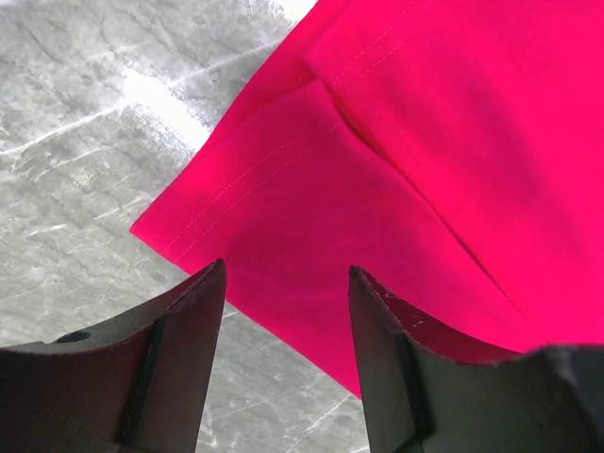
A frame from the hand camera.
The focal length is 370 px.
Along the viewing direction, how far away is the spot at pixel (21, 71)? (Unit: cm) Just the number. 13.7
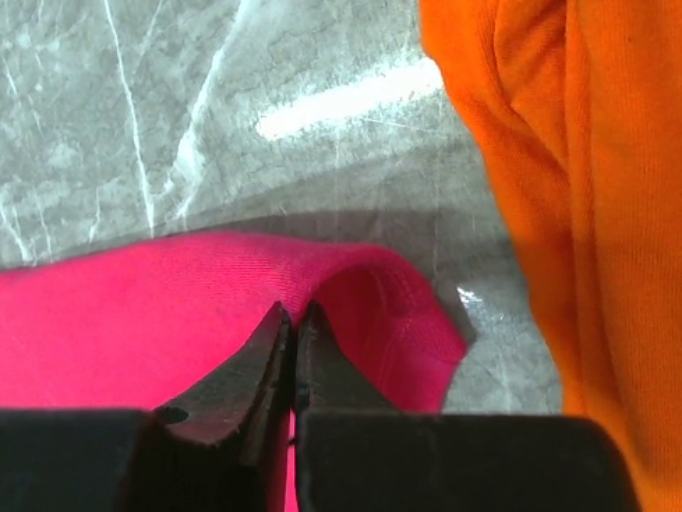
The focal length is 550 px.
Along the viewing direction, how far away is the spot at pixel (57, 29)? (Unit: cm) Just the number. 20.5
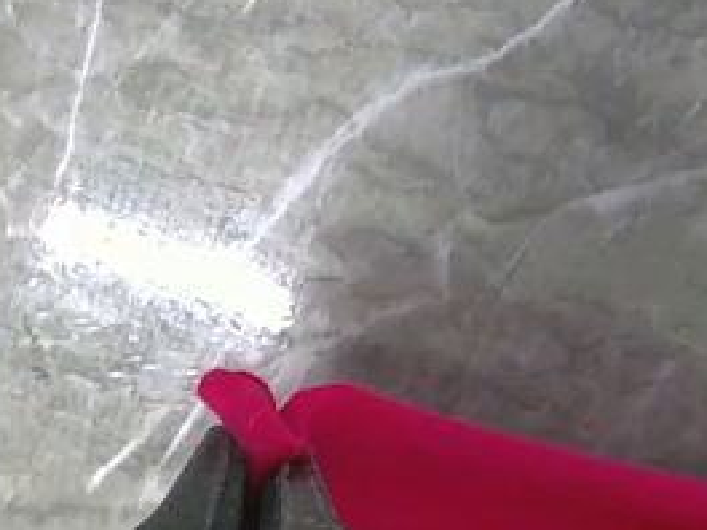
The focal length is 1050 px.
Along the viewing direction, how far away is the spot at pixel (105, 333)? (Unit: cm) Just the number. 19.0
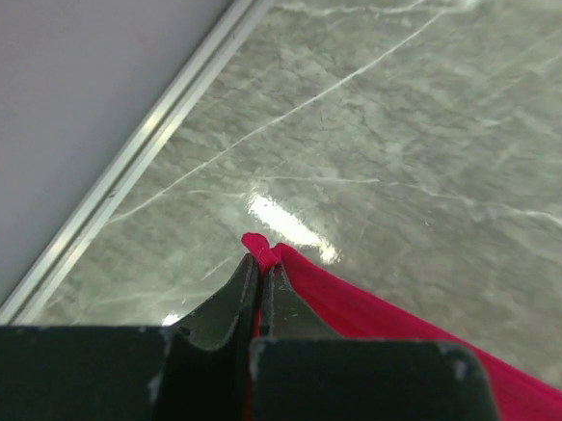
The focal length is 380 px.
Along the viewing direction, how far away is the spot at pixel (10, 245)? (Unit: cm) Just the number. 30.4
